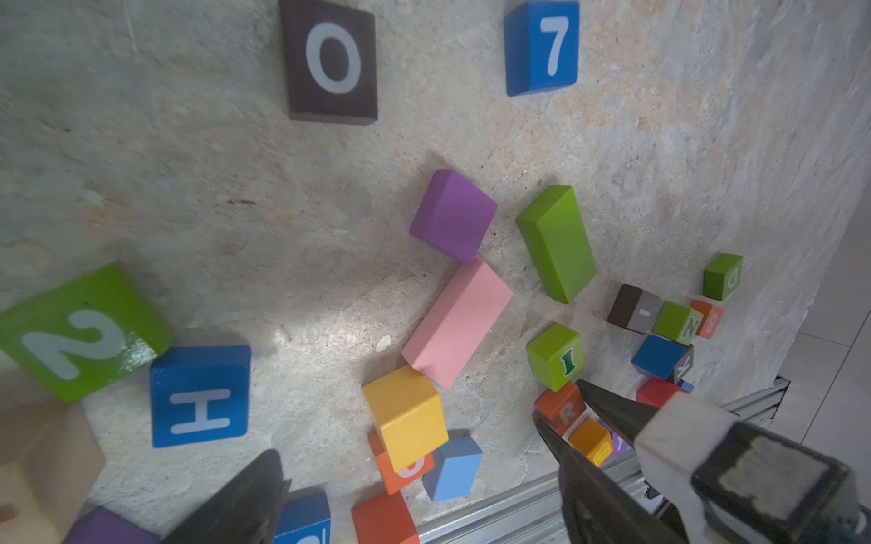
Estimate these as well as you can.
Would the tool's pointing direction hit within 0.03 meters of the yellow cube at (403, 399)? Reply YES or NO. YES
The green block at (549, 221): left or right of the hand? right
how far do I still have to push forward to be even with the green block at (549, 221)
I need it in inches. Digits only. 3.6
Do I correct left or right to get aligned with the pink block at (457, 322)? right
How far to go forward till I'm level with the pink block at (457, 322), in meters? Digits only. 0.063
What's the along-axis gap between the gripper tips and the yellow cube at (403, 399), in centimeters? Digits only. 3.8
